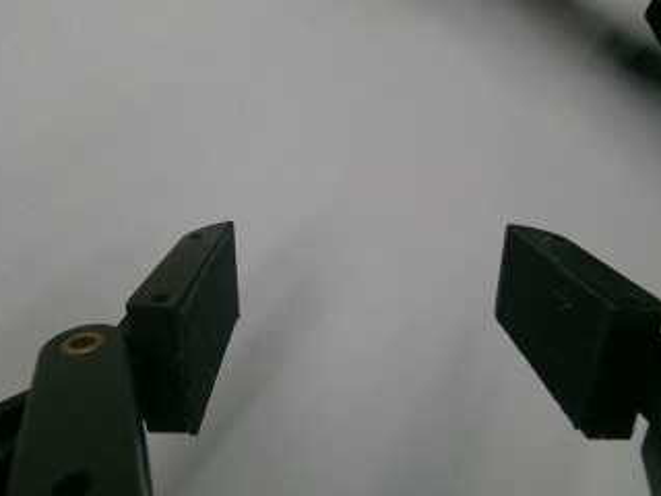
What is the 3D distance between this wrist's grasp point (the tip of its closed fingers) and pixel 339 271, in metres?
0.055

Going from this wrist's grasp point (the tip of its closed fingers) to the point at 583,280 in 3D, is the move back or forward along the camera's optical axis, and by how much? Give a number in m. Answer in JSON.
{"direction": "back", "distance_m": 0.032}

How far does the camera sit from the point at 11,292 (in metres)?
0.131

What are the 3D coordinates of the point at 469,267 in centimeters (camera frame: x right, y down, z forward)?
(5.7, 0.8, 18.5)

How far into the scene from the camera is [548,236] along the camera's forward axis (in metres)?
0.099

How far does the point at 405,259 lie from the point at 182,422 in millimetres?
119

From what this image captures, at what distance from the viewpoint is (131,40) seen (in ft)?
0.620

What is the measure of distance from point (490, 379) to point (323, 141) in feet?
0.380

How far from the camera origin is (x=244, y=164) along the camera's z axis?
0.176 m

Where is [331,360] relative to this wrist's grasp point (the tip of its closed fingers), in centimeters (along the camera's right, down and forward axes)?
(-0.8, 3.6, 3.8)

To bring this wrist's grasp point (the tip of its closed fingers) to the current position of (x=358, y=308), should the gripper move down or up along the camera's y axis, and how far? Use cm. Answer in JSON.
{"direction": "down", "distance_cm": 2.0}

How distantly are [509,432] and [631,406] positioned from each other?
0.291ft

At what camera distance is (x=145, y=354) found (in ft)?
0.232

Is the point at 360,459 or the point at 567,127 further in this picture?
the point at 567,127

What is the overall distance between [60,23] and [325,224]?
0.138 meters

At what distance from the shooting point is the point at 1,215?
0.460ft

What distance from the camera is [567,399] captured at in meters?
0.083

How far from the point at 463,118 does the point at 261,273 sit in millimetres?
138

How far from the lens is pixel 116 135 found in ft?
0.543

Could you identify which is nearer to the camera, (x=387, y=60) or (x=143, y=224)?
(x=143, y=224)

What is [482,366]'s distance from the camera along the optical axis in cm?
16.5

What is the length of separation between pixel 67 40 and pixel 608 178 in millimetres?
266

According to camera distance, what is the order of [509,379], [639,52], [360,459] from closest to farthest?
[360,459] < [509,379] < [639,52]

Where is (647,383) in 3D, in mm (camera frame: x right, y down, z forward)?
(52, 22, 74)

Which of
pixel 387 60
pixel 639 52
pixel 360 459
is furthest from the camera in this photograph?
pixel 639 52

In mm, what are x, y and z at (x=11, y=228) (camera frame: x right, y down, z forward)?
(-101, -6, 139)

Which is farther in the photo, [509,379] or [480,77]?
[480,77]
